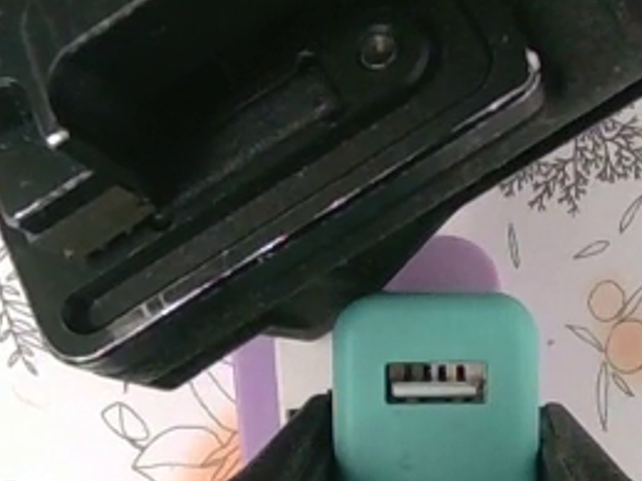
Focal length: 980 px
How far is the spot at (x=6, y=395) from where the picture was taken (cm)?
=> 20.4 cm
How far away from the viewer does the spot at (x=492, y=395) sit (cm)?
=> 12.1 cm
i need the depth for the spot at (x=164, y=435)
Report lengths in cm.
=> 20.4 cm
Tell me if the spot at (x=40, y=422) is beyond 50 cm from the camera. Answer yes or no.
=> no
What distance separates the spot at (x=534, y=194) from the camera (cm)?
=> 20.4 cm
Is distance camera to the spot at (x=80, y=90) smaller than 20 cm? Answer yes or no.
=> yes
